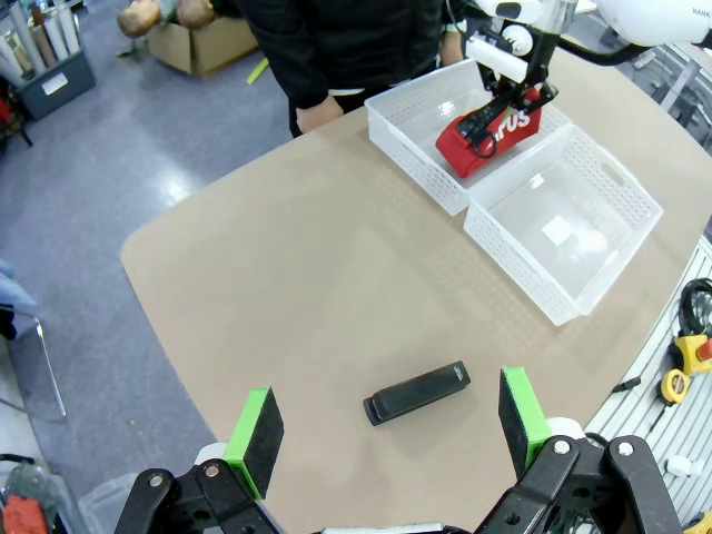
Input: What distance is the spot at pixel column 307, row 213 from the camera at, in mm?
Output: 558
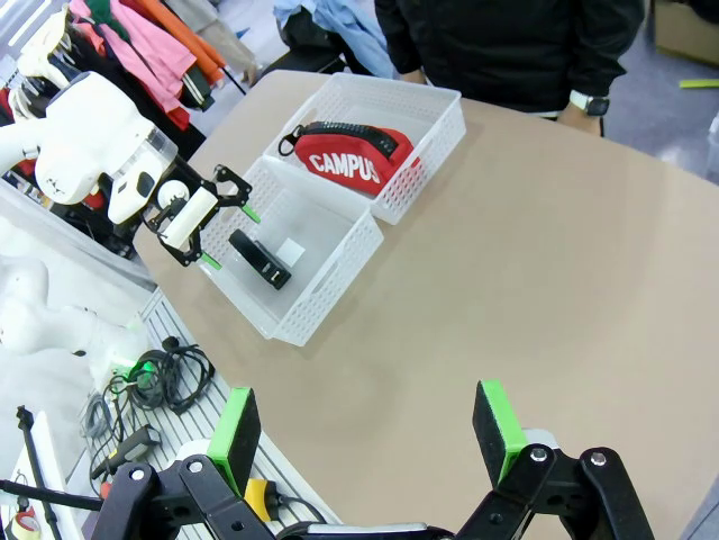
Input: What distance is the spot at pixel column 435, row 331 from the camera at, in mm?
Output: 476
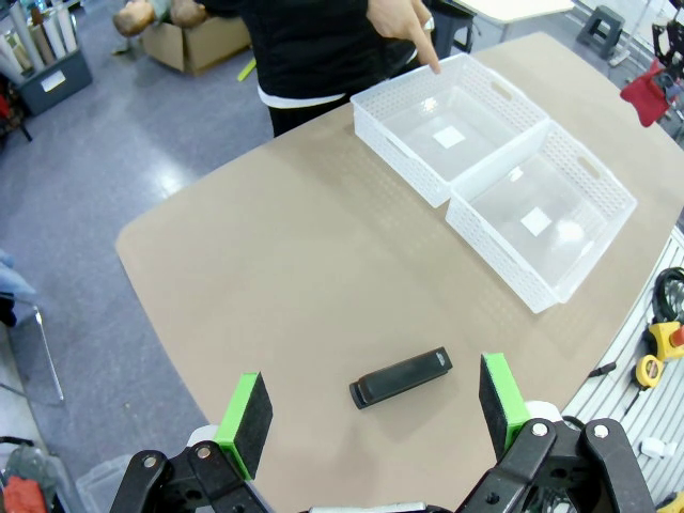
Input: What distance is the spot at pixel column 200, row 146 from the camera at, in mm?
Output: 1811
